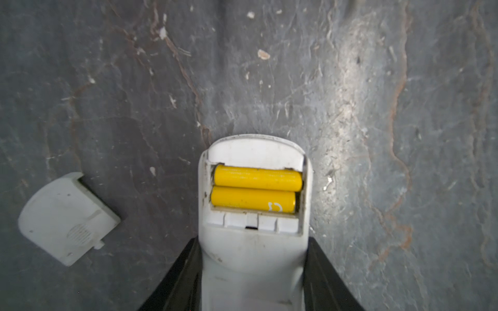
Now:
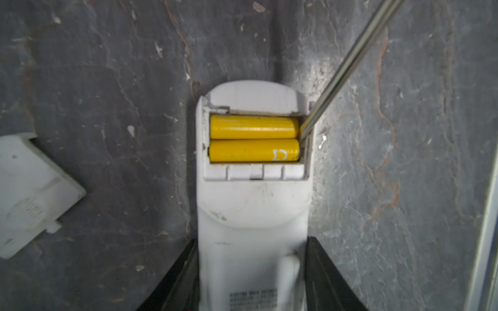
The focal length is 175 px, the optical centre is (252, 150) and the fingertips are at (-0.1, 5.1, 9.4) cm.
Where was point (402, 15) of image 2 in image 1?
[425, 50]
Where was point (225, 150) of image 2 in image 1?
[224, 198]
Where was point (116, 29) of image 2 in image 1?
[137, 85]
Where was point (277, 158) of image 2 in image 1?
[273, 210]
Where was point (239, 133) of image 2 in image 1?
[240, 182]
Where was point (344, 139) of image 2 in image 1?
[351, 181]
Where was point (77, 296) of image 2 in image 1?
[118, 297]
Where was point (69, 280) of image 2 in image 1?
[111, 284]
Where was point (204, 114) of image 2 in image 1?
[205, 167]
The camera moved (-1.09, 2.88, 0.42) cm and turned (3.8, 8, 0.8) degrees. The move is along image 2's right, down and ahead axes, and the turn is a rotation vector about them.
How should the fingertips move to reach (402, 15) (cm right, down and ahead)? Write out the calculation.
Match in image 1: (425, 50)
Lens distortion: small
Corrected for the turn = (425, 50) rotated by (-3.8, -8, -0.8) degrees = (377, 73)
Shift in y = 73 - 15 = 58 px
Pixels from centre = 73 - 150 = -77 px
Depth = (focal length * move down - pixels from centre * move ahead) / shift = (175 * 2.88 - (-77) * 0.42) / 58 = (504 - (-32.34)) / 58 = 536.34 / 58 = 9.2 cm
Right of the camera: about 8.0 cm
Down from the camera: about -6.7 cm
From the fingertips = (right, down, depth) - fingertips = (8.0, -6.7, 9.2) - (-0.1, 5.1, 9.4) = (8.1, -11.8, -0.2) cm
Would the fingertips close on that exact spot? no
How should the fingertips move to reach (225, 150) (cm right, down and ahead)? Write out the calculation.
Match in image 1: (224, 198)
Lens distortion: small
Corrected for the turn = (224, 198) rotated by (-3.8, -8, -0.8) degrees = (198, 213)
Shift in y = 213 - 150 = 63 px
Pixels from centre = 213 - 150 = 63 px
Depth = (focal length * move down - pixels from centre * move ahead) / shift = (175 * 2.88 - 63 * 0.42) / 63 = (504 - 26.46) / 63 = 477.54 / 63 = 7.6 cm
Right of the camera = (x - centre x) * depth / focal length = (225 - 252) * 7.6 / 175 = -1.2 cm
Down from the camera = (y - centre y) * depth / focal length = (150 - 150) * 7.6 / 175 = 0.0 cm
From the fingertips = (right, down, depth) - fingertips = (-1.2, 0.0, 7.6) - (-0.1, 5.1, 9.4) = (-1.1, -5.1, -1.8) cm
Would the fingertips close on that exact spot? no
